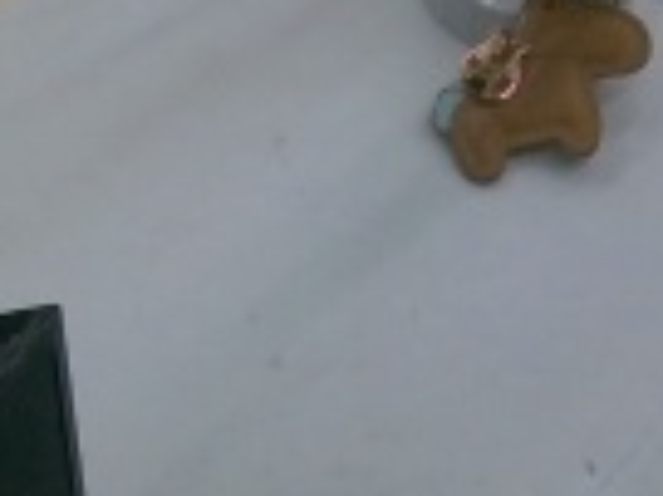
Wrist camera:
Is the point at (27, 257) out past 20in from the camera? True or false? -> False.
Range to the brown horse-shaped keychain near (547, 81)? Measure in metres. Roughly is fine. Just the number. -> 0.26
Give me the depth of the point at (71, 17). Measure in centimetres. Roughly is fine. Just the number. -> 30
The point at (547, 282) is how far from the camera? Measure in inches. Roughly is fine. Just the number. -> 9
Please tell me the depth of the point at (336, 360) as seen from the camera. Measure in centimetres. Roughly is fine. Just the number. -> 23
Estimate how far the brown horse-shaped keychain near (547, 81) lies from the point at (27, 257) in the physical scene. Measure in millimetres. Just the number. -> 129
